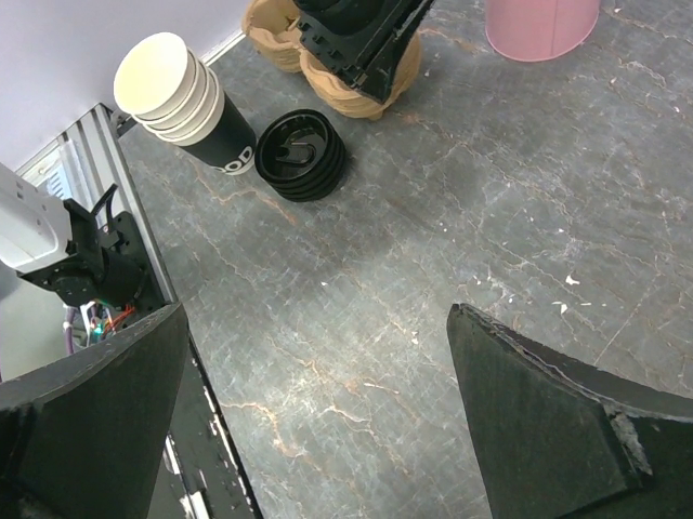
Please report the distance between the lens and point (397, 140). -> 50.5 centimeters
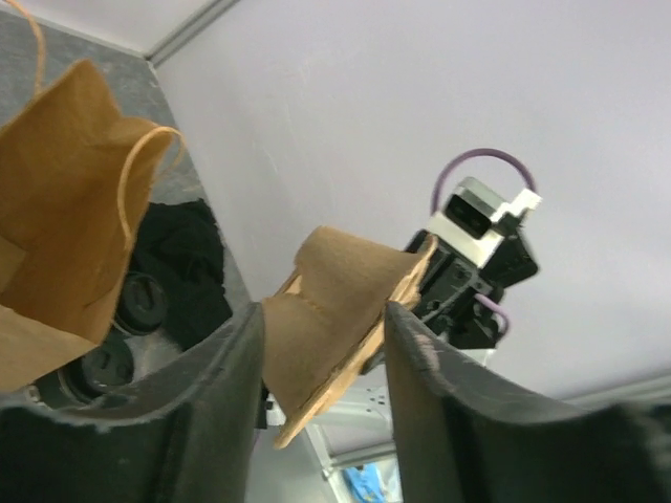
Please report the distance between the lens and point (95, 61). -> 86.7 centimeters
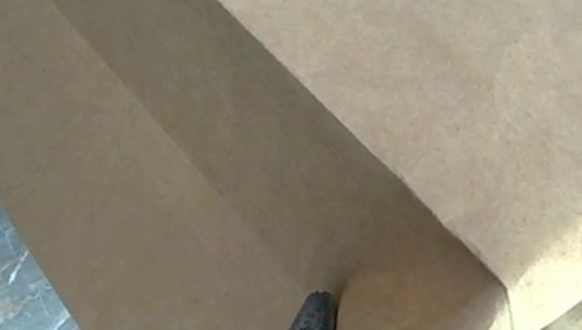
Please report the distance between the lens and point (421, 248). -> 10.4 centimeters
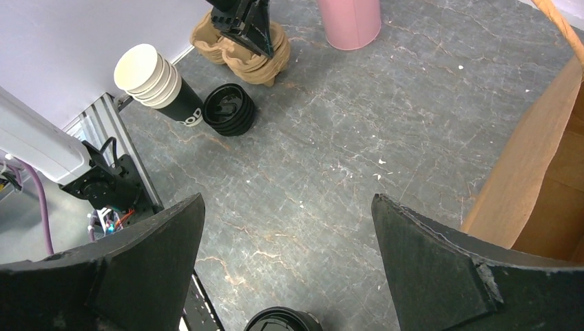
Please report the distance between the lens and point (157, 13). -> 67.4 centimeters
